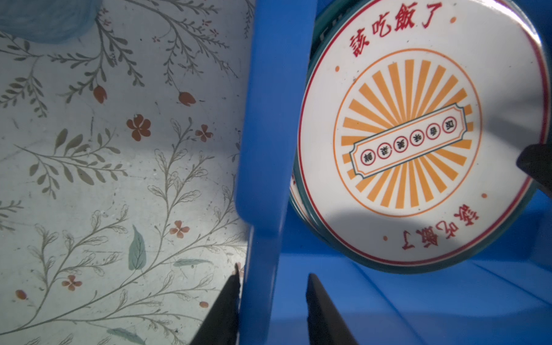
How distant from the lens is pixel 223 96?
158 mm

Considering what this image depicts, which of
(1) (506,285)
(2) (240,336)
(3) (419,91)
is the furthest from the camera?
(1) (506,285)

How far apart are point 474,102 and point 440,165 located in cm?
5.2

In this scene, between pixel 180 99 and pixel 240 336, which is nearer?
pixel 240 336

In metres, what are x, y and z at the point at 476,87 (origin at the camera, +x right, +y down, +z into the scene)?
(0.156, -0.062, 0.162)

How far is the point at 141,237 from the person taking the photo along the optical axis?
0.163 metres

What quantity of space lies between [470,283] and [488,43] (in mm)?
179

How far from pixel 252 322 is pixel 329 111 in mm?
127

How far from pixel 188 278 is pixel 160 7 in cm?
19.7

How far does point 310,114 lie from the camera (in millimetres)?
146

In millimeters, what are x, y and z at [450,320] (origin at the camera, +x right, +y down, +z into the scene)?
(115, 92, 140)

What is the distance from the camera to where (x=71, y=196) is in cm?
14.8

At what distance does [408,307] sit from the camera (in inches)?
5.75

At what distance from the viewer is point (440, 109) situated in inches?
6.56

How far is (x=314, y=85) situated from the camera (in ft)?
0.455

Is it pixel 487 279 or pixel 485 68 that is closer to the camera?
pixel 485 68

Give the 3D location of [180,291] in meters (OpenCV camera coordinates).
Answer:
(-0.083, 0.096, 0.177)

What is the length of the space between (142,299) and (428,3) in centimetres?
29.9

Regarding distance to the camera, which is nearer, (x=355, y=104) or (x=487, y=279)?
(x=355, y=104)

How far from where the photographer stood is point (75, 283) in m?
0.159

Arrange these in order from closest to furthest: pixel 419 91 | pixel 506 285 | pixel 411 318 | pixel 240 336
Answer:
pixel 240 336
pixel 411 318
pixel 419 91
pixel 506 285

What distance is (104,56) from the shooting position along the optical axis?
0.138m

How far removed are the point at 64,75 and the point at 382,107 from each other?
227mm
